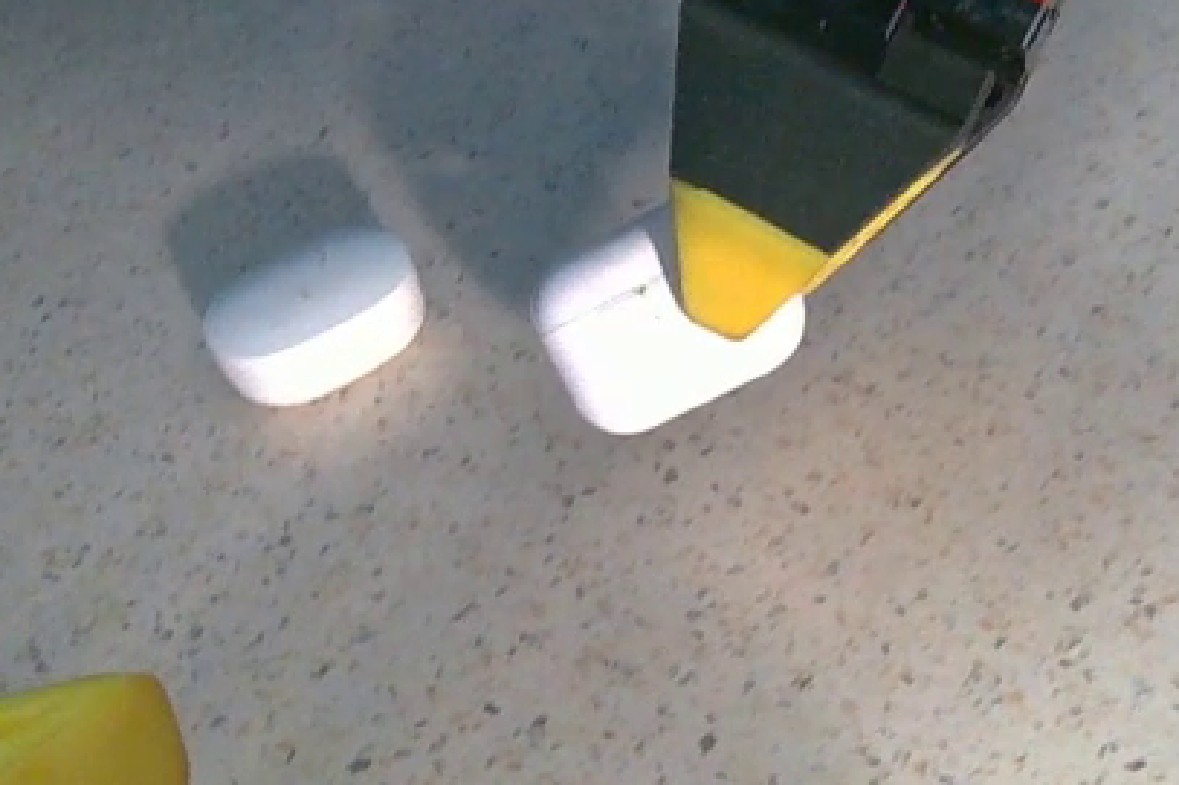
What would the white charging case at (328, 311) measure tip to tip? 5.7 centimetres
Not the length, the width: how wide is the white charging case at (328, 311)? 4.0 centimetres
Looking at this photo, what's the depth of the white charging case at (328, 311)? 30.2 centimetres
